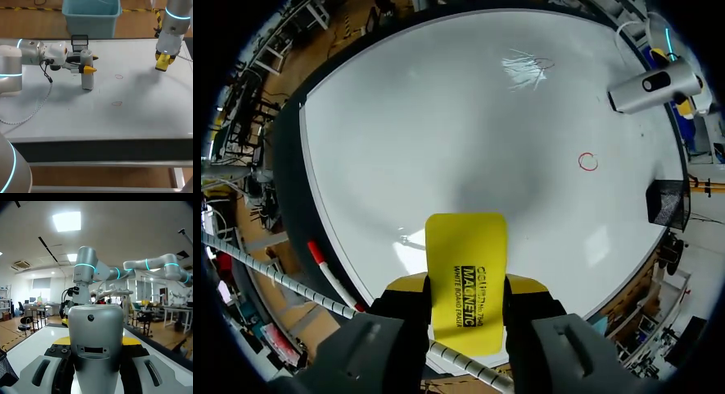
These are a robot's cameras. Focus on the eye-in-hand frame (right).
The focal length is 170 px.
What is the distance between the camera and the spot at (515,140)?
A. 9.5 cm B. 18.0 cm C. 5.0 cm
B. 18.0 cm
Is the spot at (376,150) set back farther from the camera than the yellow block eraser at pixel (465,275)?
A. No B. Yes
B. Yes
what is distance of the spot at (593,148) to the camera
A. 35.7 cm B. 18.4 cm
B. 18.4 cm
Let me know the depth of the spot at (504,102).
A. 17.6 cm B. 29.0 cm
A. 17.6 cm
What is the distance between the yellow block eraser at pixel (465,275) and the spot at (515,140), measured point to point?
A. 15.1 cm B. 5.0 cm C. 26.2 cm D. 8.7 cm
A. 15.1 cm
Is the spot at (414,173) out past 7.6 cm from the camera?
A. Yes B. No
A. Yes
